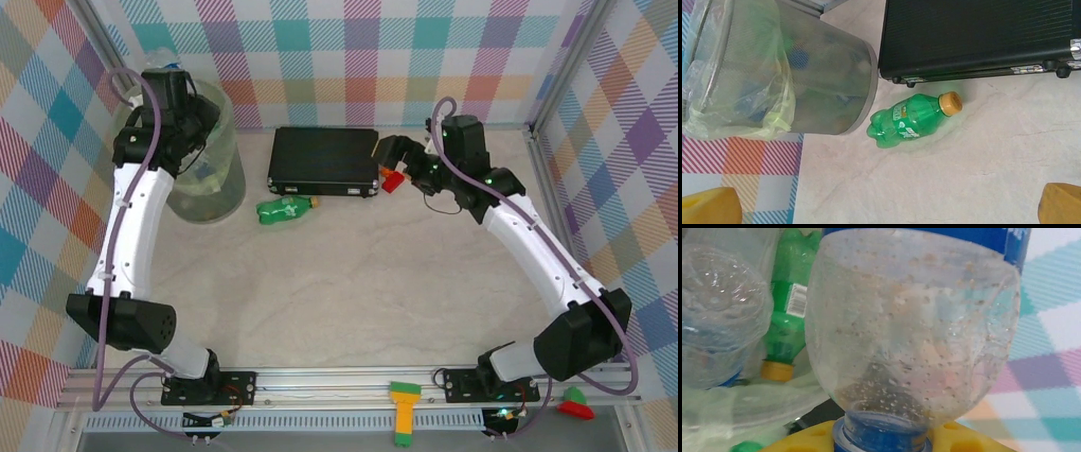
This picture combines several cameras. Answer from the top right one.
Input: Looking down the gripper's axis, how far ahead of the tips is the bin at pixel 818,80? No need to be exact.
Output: The remaining forward travel before the fingers are even with the bin at pixel 818,80 is 38 centimeters.
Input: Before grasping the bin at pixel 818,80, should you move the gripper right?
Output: nope
